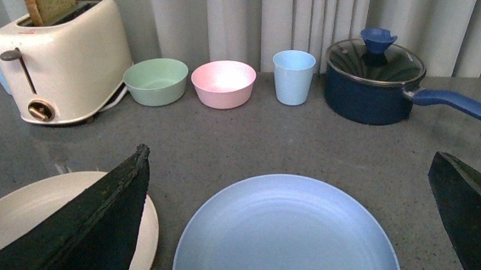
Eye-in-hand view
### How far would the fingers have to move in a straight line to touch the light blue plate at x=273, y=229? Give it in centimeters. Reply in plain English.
The light blue plate at x=273, y=229 sits 31.9 cm from the gripper's fingertips.

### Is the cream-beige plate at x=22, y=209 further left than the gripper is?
Yes

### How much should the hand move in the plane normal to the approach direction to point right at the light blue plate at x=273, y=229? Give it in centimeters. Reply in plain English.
The in-plane displacement from the gripper axis to the light blue plate at x=273, y=229 amounts to 0.7 cm to the right and 26.6 cm down.

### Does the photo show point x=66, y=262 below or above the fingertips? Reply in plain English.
Point x=66, y=262 appears below the fingertips in the photo.

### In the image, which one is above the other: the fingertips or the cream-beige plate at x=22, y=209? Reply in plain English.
The fingertips appear above the cream-beige plate at x=22, y=209 in the image.

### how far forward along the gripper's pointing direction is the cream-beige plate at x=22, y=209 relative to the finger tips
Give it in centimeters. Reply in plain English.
Along the tool axis, the cream-beige plate at x=22, y=209 sits beyond the tool tip by 18.9 cm.

